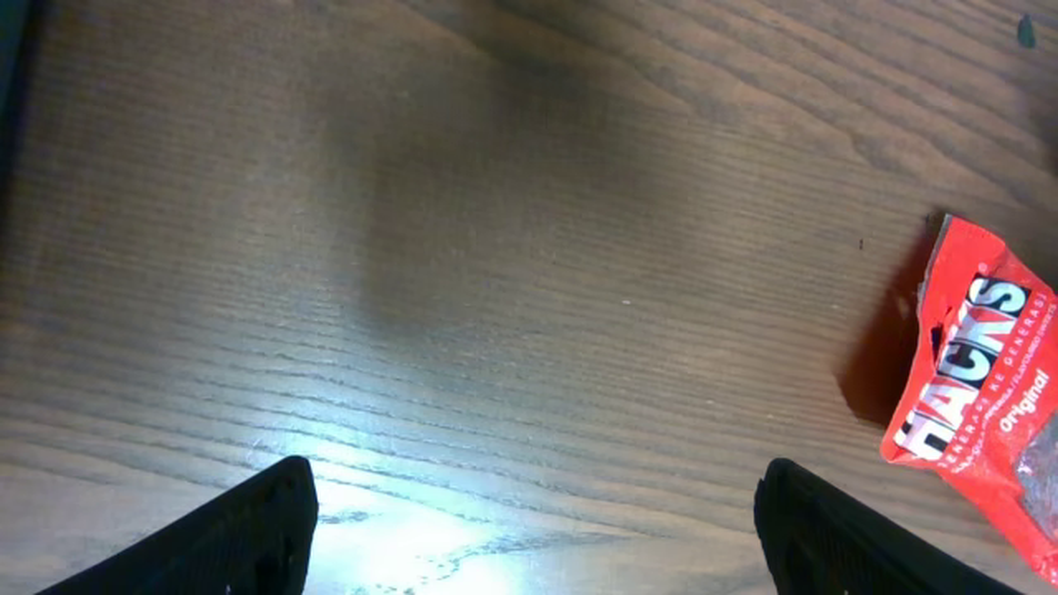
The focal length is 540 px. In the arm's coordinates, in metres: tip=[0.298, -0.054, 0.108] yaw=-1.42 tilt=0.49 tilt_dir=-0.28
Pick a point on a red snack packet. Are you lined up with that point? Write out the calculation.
Red snack packet: pixel (976, 420)
Spot straight below the gripper: (462, 379)
Gap right in the picture ≈ 0.210 m
Gap up in the picture ≈ -0.016 m
Picture right, in the arm's axes = (cos(yaw), sin(yaw)) = (cos(-1.42), sin(-1.42)) = (0.150, -0.989)
Picture up, in the arm's axes = (-sin(yaw), cos(yaw)) = (0.989, 0.150)
Move = gap right × picture right + gap up × picture up = 0.210 × (0.150, -0.989) + (-0.016) × (0.989, 0.150) = (0.016, -0.210) m
Target = tip + move = (0.298, -0.054) + (0.016, -0.210) = (0.314, -0.264) m
Length of the move = √(0.016² + (-0.210)²) = 0.211 m
Lined up (within 0.02 m)? 0.211 ≥ 0.02, so no
